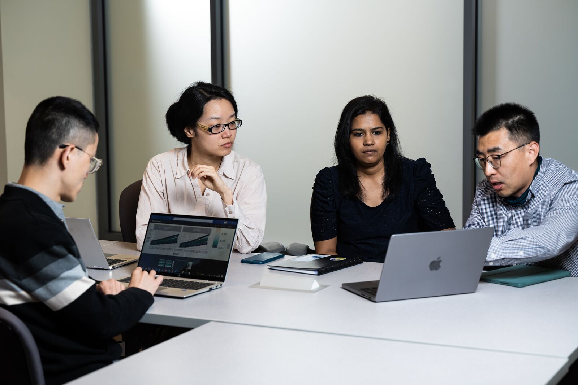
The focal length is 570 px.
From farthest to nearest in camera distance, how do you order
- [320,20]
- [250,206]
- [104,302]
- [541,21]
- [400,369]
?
[320,20]
[541,21]
[250,206]
[104,302]
[400,369]

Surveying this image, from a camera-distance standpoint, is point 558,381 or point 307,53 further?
point 307,53

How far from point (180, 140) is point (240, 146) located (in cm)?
175

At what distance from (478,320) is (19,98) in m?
4.79

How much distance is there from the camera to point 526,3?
3.52m

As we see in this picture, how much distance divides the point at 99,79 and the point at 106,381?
4431 mm

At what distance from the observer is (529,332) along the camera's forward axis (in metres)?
1.42

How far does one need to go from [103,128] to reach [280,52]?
1883 mm

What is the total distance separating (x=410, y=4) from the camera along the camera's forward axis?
3865mm

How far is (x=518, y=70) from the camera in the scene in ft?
11.7

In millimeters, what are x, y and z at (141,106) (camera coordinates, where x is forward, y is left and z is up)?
(5059, 1296, 760)

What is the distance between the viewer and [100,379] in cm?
116

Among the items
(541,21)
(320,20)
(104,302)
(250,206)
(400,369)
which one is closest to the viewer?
(400,369)

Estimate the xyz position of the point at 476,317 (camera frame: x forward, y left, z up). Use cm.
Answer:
(155, -51, -34)

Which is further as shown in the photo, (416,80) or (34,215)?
(416,80)

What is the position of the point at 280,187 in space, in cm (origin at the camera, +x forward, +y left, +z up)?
(447, 7, 4)

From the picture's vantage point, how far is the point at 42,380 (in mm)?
1381

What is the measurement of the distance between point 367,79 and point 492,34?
0.87 meters

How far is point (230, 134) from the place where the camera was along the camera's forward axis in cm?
270

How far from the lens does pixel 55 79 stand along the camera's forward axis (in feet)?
17.0

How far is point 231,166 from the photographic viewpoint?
110 inches

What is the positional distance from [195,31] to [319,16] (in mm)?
1090
